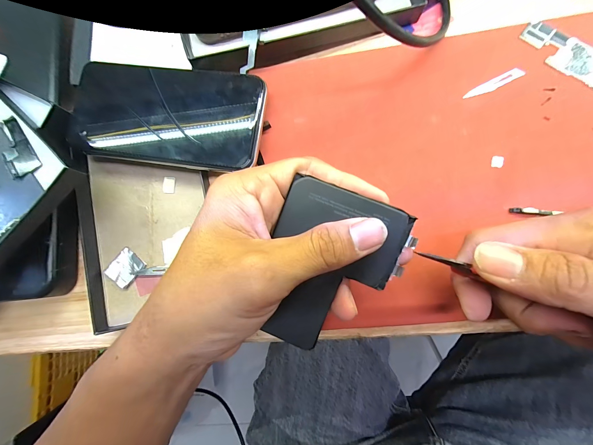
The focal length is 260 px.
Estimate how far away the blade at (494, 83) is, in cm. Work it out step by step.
Endpoints: (464, 99), (522, 70)
Real span ≈ 4.4 cm
Span in pixels = √((522 - 464)² + (99 - 70)²) = 65 px
Distance from the camera = focal length · real span / span in pixels = 260 · 4.4 / 65 = 17.6 cm
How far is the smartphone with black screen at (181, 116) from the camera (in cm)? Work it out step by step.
Endpoints: (73, 108), (262, 125)
Real span ≈ 13.3 cm
Span in pixels = √((262 - 73)² + (125 - 108)²) = 190 px
Distance from the camera = focal length · real span / span in pixels = 260 · 13.3 / 190 = 18.2 cm
